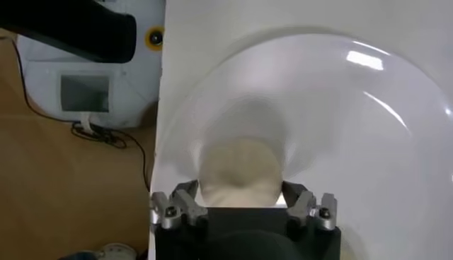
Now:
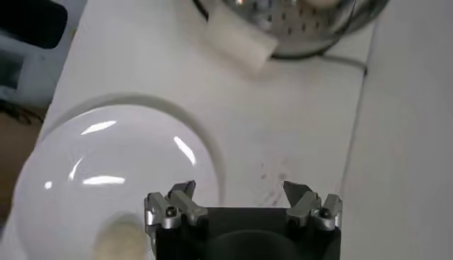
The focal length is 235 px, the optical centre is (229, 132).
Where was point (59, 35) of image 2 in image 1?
[133, 45]
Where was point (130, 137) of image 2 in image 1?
[288, 95]
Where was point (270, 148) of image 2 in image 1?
out of view
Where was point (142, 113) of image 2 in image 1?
[301, 48]
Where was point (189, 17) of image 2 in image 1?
out of view
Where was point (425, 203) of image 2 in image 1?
out of view
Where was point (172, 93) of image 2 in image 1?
[328, 13]
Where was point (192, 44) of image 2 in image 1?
out of view
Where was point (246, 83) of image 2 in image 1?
out of view
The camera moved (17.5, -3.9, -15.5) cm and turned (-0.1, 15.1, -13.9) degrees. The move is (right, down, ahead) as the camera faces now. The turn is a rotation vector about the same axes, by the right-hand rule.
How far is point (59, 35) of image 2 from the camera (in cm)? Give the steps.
Same point in image 1: (133, 45)
Lens distortion: small
With the camera's turn undone = (133, 45) rotated by (0.1, -15.1, 13.9) degrees = (80, 0)
Disparity in y = 0 - 35 = -35 px
Pixels from centre = 0 - 132 = -132 px
Depth = (focal length * move down - pixels from centre * move ahead) / disparity = (235 * (-3.9) - (-132) * (-15.5)) / (-35) = (-916.5 - 2046) / (-35) = -2962.5 / (-35) = 84.6 cm
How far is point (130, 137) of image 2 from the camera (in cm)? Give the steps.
Same point in image 1: (288, 95)
Lens distortion: small
With the camera's turn undone = (288, 95) rotated by (0.1, -15.1, 13.9) degrees = (232, 103)
Disparity in x = 232 - 130 = 102 px
Pixels from centre = 232 - 229 = 3 px
Depth = (focal length * move right - pixels from centre * move ahead) / disparity = (235 * 17.5 - 3 * (-15.5)) / 102 = (4112.5 - (-46.5)) / 102 = 4159 / 102 = 40.8 cm
